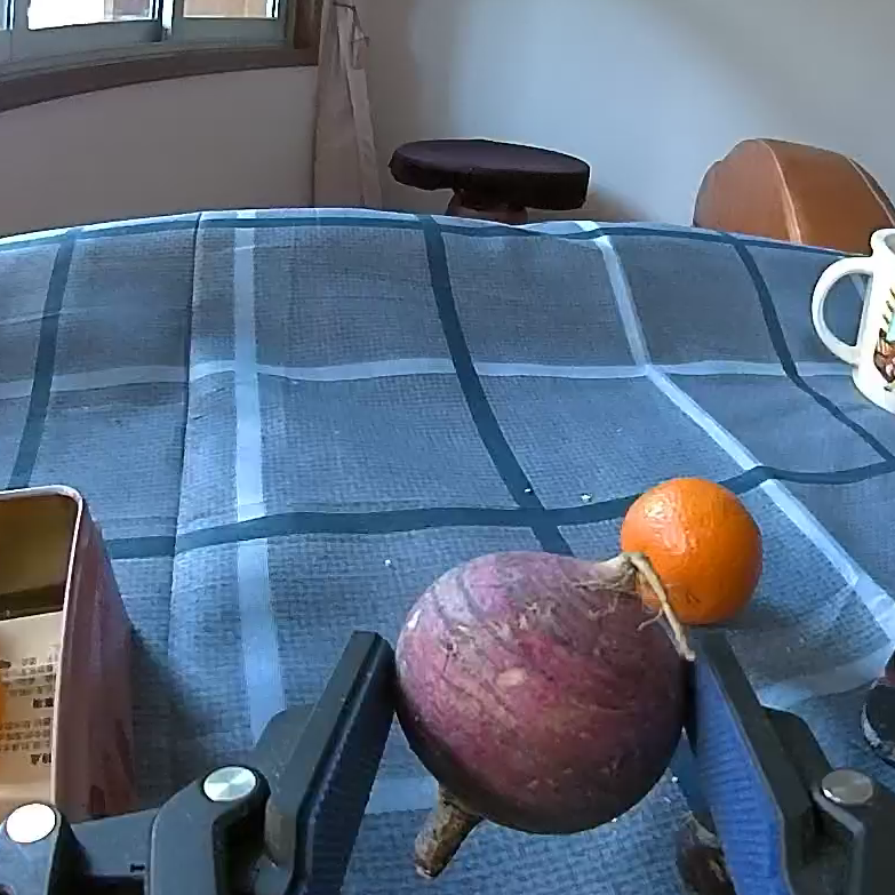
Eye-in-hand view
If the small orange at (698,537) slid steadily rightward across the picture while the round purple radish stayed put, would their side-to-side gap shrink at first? no
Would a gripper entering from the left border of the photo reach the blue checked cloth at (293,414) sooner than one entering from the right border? yes
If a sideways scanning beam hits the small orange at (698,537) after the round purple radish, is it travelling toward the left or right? right
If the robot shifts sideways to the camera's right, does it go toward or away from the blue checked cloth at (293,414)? away from
